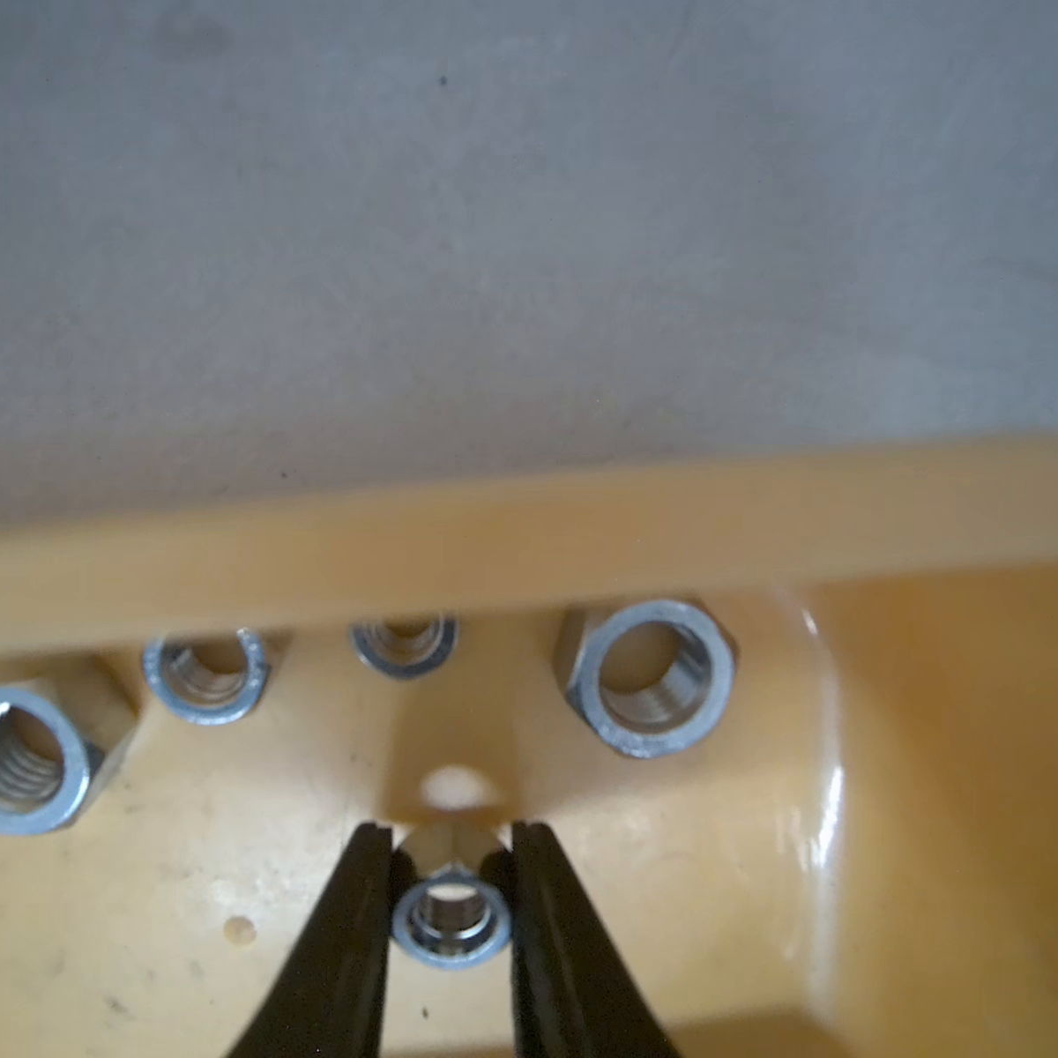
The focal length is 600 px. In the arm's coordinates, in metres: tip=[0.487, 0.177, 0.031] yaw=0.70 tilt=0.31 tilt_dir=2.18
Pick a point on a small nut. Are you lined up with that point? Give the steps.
Small nut: at (453, 920)
Going straight down, the gripper lands at: (455, 863)
Gap right in the image ~ 0.000 m
Gap up in the image ~ -0.005 m
Image right, in the arm's axes = (cos(yaw), sin(yaw)) = (cos(0.70), sin(0.70)) = (0.765, 0.644)
Image up, in the arm's axes = (-sin(yaw), cos(yaw)) = (-0.644, 0.765)
Move = gap right * image right + gap up * image up = 0.000 * (0.765, 0.644) + (-0.005) * (-0.644, 0.765) = (0.003, -0.004) m
Target = tip + move = (0.487, 0.177) + (0.003, -0.004) = (0.490, 0.173) m
Distance to move = sqrt(0.003**2 + (-0.004)**2) = 0.005 m
Lined up (within 0.02 m)? 0.005 < 0.02, so yes
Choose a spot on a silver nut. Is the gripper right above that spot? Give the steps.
Silver nut: at (652, 721)
Going straight down, the gripper lands at: (455, 863)
Gap right in the image ~ 0.031 m
Gap up in the image ~ 0.022 m
Image right, in the arm's axes = (cos(yaw), sin(yaw)) = (cos(0.70), sin(0.70)) = (0.765, 0.644)
Image up, in the arm's axes = (-sin(yaw), cos(yaw)) = (-0.644, 0.765)
Move = gap right * image right + gap up * image up = 0.031 * (0.765, 0.644) + 0.022 * (-0.644, 0.765) = (0.010, 0.037) m
Target = tip + move = (0.487, 0.177) + (0.010, 0.037) = (0.497, 0.214) m
Distance to move = sqrt(0.010**2 + 0.037**2) = 0.038 m
Lined up (within 0.02 m)? 0.038 >= 0.02, so no
